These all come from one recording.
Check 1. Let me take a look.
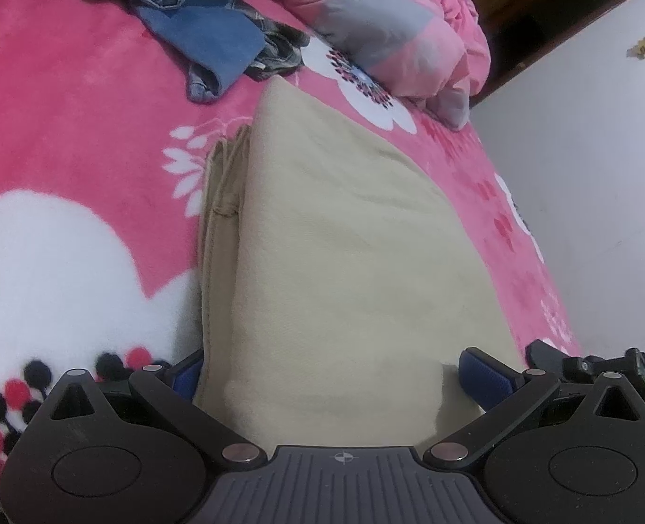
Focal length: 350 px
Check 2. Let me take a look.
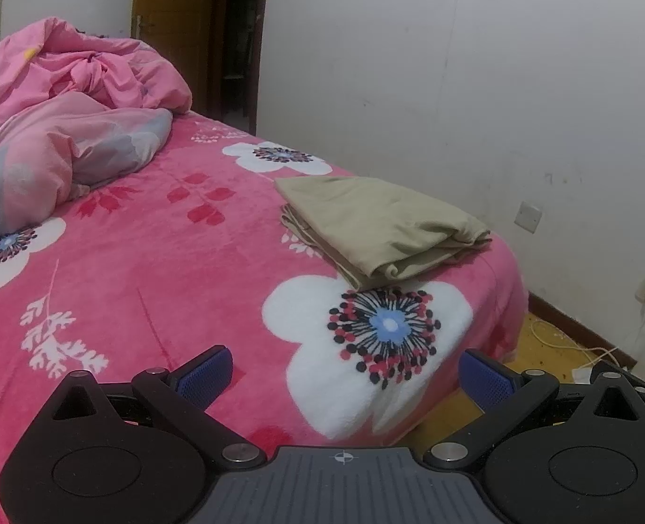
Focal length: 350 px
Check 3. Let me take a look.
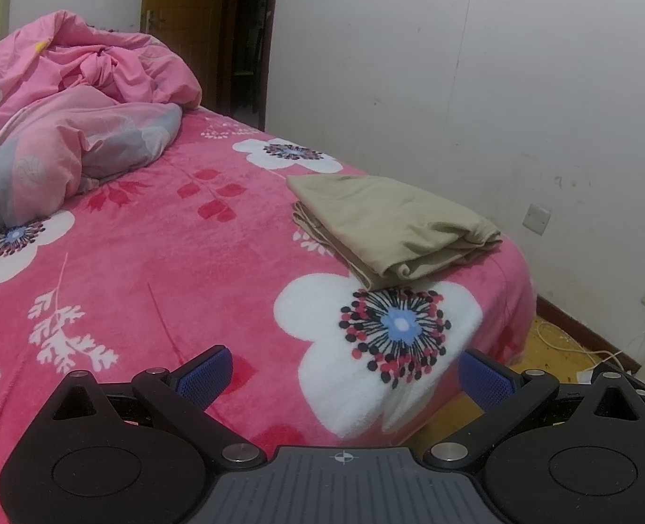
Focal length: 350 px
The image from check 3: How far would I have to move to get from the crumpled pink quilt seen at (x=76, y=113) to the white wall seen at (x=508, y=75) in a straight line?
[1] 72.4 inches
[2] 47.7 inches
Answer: [2]
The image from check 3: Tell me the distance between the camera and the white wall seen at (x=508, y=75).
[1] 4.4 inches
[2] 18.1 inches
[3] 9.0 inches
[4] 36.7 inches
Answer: [4]
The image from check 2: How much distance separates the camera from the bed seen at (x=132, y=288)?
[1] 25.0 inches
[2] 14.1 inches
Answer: [2]
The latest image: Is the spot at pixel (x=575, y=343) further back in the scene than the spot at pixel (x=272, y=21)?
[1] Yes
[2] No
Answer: [2]
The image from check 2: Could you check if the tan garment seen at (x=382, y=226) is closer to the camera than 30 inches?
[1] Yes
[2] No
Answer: [1]
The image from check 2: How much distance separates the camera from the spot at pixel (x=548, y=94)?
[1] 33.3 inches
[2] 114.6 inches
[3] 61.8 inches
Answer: [1]
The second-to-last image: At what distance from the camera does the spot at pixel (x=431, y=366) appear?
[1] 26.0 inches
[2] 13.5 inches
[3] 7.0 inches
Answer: [2]
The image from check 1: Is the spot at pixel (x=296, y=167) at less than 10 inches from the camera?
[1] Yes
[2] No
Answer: [1]
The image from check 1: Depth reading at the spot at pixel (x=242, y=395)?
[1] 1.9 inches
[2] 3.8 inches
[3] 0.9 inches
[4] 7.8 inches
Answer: [2]
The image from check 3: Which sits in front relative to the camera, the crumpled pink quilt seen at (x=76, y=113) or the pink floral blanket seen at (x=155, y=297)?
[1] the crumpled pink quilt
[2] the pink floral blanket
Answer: [2]
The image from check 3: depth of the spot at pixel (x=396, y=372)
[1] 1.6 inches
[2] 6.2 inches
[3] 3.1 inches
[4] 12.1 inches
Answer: [4]
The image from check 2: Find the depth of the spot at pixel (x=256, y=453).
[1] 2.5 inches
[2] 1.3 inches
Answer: [1]
